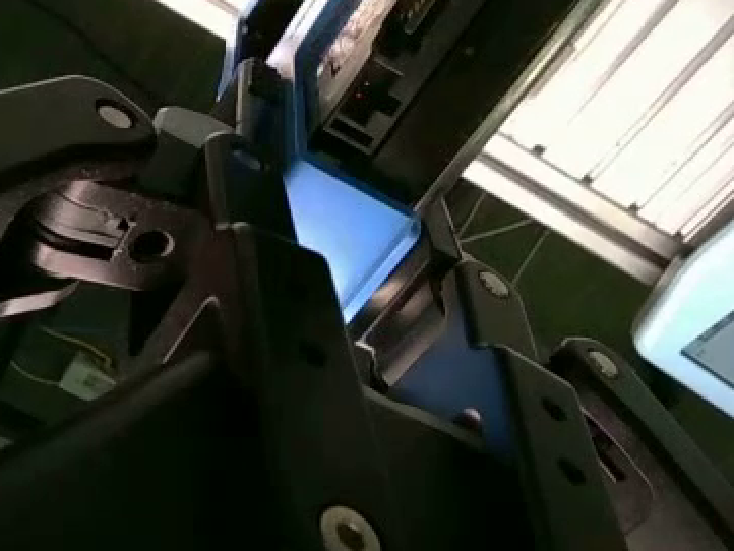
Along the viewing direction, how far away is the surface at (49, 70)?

approx. 129 centimetres

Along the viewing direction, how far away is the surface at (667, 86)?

approx. 49 centimetres

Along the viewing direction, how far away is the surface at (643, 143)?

approx. 52 centimetres

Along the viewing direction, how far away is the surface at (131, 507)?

approx. 7 centimetres

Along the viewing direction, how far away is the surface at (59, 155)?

approx. 9 centimetres

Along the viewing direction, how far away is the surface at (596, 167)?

approx. 53 centimetres

